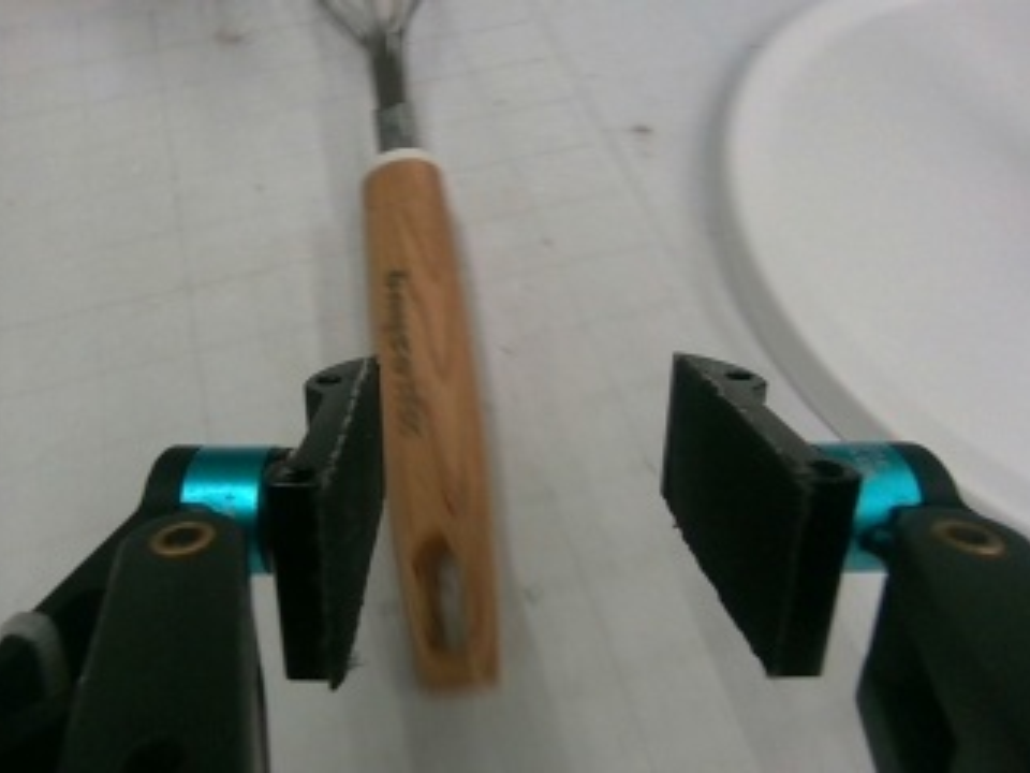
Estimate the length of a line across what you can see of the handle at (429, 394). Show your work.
Real size ~ 12.0 cm
Endpoints: (408, 156), (457, 689)
Size in the image = sqrt((457 - 408)**2 + (689 - 156)**2) = 535 px
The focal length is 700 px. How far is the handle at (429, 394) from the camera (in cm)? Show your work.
Depth = focal length * real size / size in the image = 700 * 12.0 / 535 = 15.7 cm
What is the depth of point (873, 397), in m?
0.15
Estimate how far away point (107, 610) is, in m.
0.06
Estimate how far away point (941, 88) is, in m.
0.20
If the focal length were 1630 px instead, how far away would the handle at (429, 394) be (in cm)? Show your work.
Depth = focal length * real size / size in the image = 1630 * 12.0 / 535 = 36.6 cm
